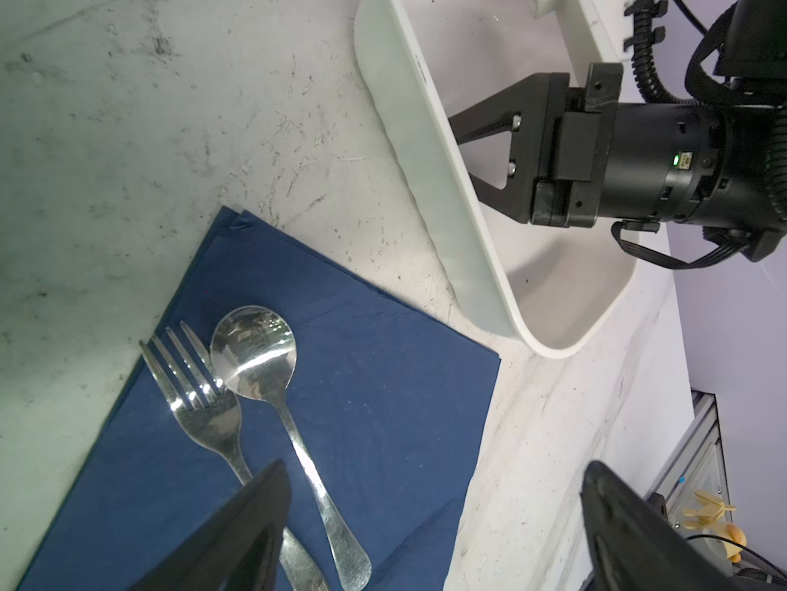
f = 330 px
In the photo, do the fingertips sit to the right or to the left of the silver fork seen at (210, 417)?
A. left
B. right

B

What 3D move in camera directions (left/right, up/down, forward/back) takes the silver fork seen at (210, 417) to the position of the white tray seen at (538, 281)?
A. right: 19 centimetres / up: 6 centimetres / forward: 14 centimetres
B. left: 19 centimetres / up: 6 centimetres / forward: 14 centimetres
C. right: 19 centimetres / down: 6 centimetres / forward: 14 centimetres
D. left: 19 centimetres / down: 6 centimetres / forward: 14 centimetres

A

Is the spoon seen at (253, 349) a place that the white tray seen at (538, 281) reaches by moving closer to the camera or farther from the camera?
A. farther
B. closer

B

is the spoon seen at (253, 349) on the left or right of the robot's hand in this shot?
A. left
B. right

A

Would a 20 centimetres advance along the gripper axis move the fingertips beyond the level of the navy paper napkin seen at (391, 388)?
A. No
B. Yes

B

